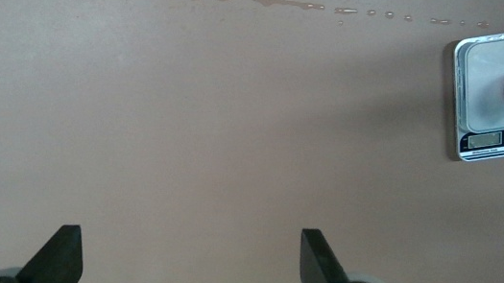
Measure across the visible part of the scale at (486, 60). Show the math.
Real size ≈ 20.4 cm
Edge pixels: (486, 35), (486, 158)
Apparent size = 158 − 35 = 123 px
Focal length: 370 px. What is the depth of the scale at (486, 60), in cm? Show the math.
Depth = focal length × real size ÷ apparent size = 370 × 20.4 ÷ 123 = 61.4 cm
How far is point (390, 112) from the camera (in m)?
0.620
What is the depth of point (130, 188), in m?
0.644
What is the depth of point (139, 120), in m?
0.622
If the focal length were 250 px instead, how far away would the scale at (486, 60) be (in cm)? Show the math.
Depth = focal length × real size ÷ apparent size = 250 × 20.4 ÷ 123 = 41.5 cm
